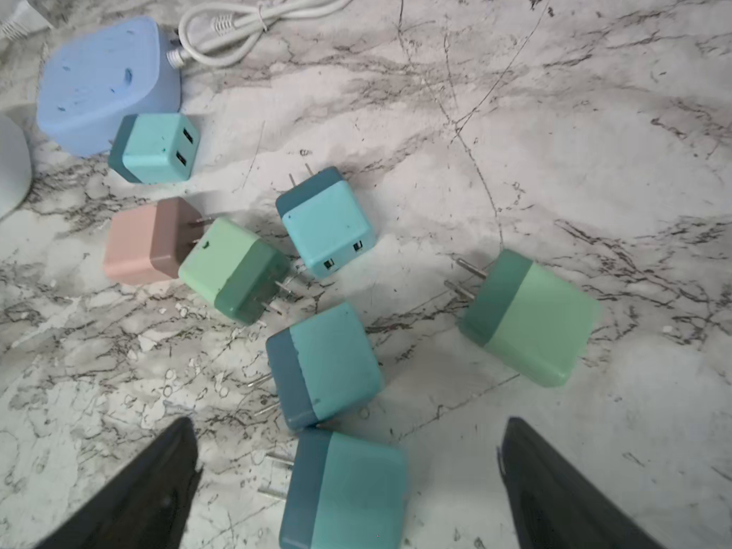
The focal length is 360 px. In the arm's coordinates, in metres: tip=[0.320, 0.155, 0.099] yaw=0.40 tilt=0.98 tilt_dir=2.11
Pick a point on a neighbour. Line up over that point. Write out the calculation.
Neighbour: pixel (324, 366)
Spot straight below the gripper: (378, 439)
Error right in the image ≈ -0.022 m
Error up in the image ≈ 0.027 m
Image right, in the arm's axes = (cos(yaw), sin(yaw)) = (cos(0.40), sin(0.40)) = (0.921, 0.389)
Image up, in the arm's axes = (-sin(yaw), cos(yaw)) = (-0.389, 0.921)
Move = error right × image right + error up × image up = -0.022 × (0.921, 0.389) + 0.027 × (-0.389, 0.921) = (-0.031, 0.016) m
Target = tip + move = (0.320, 0.155) + (-0.031, 0.016) = (0.289, 0.171) m
Distance to move = √((-0.031)² + 0.016²) = 0.035 m
Lined up to begin with (within 0.02 m)? 0.035 ≥ 0.02, so no
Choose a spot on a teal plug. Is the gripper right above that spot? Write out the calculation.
Teal plug: pixel (343, 499)
Spot straight below the gripper: (378, 439)
Error right in the image ≈ -0.014 m
Error up in the image ≈ -0.019 m
Image right, in the arm's axes = (cos(yaw), sin(yaw)) = (cos(0.40), sin(0.40)) = (0.921, 0.389)
Image up, in the arm's axes = (-sin(yaw), cos(yaw)) = (-0.389, 0.921)
Move = error right × image right + error up × image up = -0.014 × (0.921, 0.389) + (-0.019) × (-0.389, 0.921) = (-0.006, -0.023) m
Target = tip + move = (0.320, 0.155) + (-0.006, -0.023) = (0.314, 0.132) m
Distance to move = √((-0.006)² + (-0.023)²) = 0.024 m
Lined up (within 0.02 m)? 0.024 ≥ 0.02, so no
